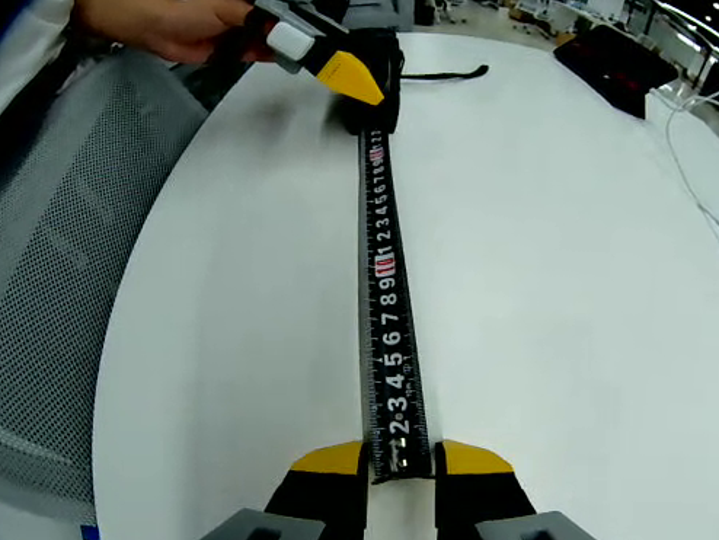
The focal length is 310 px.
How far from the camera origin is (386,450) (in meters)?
0.106

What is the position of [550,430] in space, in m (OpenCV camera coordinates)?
(0.093, 0.080, 0.116)

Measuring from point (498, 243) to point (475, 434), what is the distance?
0.374 feet

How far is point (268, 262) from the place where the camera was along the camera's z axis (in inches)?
7.23

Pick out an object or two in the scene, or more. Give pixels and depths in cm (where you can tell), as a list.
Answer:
- grey mesh chair [35,297]
- blade [387,284]: 15.7 cm

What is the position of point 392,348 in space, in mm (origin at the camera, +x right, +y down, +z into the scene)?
(15, 36, 138)

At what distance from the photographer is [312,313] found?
16.3cm

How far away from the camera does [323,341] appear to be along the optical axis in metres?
0.154

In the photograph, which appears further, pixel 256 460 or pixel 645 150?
pixel 645 150

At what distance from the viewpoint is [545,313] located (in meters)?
0.149

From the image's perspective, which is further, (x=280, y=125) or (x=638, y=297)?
(x=280, y=125)

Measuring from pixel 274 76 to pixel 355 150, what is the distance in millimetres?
251

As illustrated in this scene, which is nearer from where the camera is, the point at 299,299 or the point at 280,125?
the point at 299,299

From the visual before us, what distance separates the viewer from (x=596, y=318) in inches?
5.65

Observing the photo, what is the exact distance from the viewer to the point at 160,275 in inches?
7.43

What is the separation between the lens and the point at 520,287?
16.0 cm

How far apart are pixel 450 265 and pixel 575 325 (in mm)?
83
